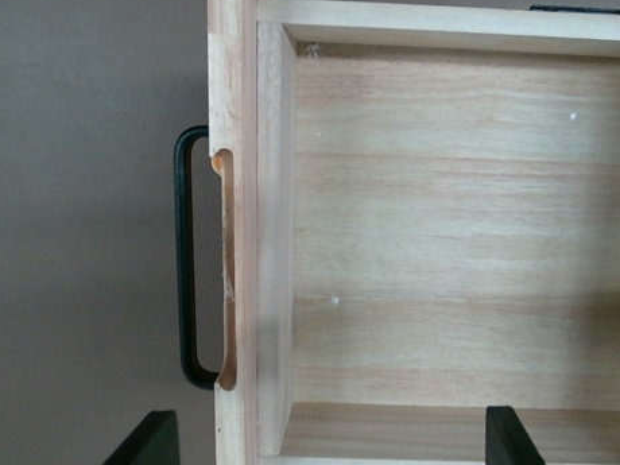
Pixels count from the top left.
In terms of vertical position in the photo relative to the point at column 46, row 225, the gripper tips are further down.
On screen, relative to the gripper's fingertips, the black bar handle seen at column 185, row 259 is higher.
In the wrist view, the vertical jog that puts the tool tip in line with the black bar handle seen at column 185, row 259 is 0.5 centimeters up.
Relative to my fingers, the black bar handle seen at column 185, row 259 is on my left.
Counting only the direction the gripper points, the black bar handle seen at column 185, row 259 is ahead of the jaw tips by 15.9 centimeters.
